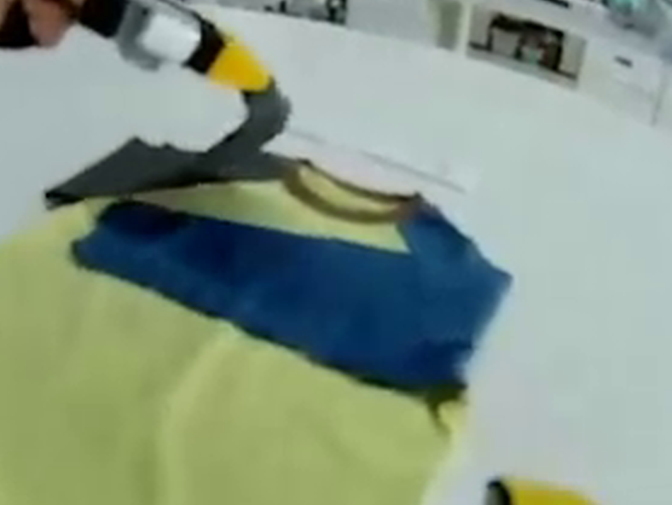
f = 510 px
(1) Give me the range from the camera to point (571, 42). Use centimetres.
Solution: 421.6 cm, roughly.
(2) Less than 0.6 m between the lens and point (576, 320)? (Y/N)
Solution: Y.
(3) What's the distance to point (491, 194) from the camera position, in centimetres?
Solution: Looks like 51.8 cm.
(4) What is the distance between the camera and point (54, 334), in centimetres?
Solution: Point (54, 334) sits about 28.5 cm away.
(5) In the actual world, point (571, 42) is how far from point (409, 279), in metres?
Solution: Around 4.886 m.
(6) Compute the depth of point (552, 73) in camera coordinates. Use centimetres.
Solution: Estimated at 429.9 cm.
